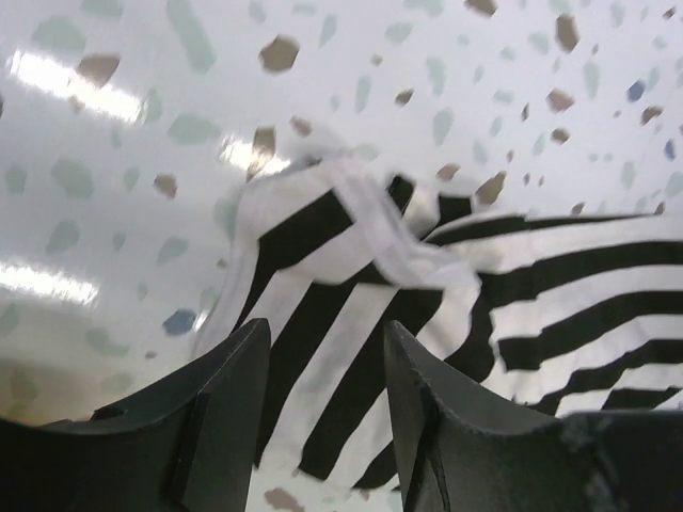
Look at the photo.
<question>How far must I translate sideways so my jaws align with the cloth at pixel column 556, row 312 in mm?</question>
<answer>136 mm right.</answer>
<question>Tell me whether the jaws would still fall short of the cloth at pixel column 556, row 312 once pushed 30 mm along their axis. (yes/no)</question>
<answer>Yes.</answer>
